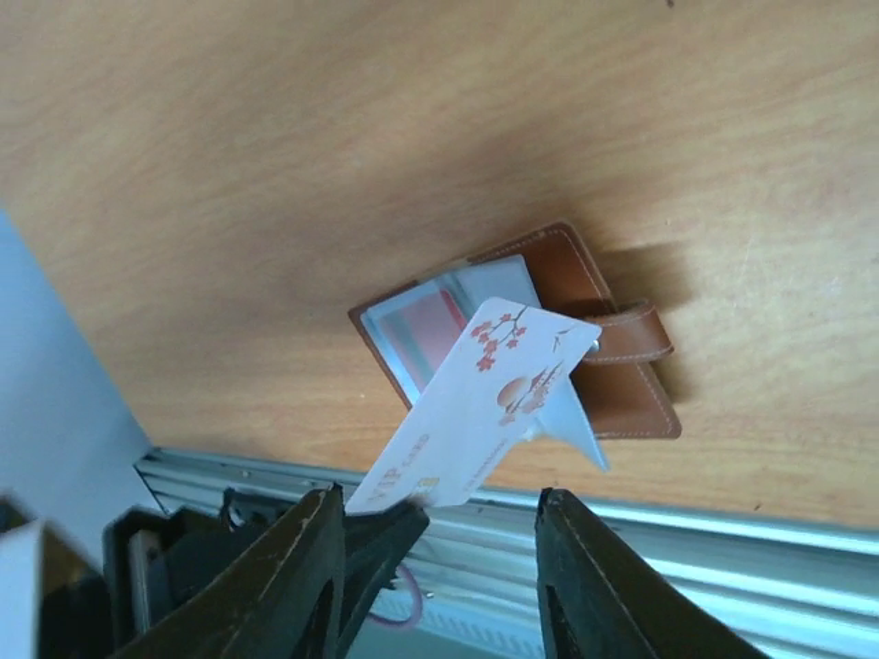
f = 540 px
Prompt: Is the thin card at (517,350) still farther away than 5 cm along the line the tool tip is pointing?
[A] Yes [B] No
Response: A

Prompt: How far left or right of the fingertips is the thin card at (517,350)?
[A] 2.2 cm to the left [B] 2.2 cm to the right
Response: B

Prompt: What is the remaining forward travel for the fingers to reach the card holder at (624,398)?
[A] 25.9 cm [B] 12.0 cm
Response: B

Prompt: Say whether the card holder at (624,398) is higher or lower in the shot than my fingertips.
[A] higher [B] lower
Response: A

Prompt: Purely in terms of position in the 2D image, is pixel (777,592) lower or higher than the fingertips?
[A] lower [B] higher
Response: A

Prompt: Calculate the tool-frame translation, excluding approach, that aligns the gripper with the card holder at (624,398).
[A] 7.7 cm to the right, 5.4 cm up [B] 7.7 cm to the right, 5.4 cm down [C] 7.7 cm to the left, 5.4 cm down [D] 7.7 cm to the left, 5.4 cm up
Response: B

